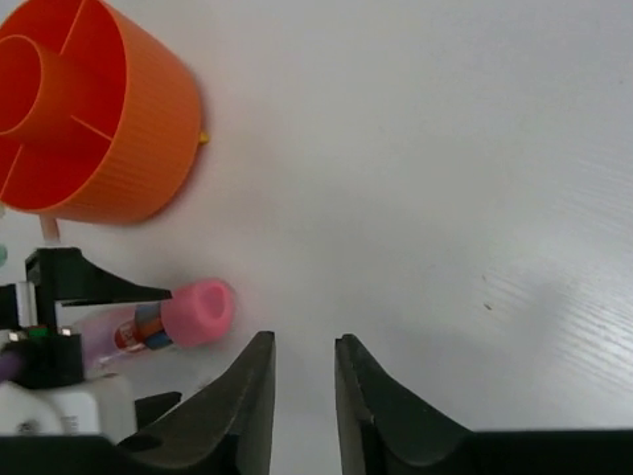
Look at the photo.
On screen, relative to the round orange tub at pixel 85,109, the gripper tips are lower.
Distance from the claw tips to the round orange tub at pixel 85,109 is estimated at 25.9 centimetres.
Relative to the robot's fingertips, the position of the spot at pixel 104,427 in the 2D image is lower.
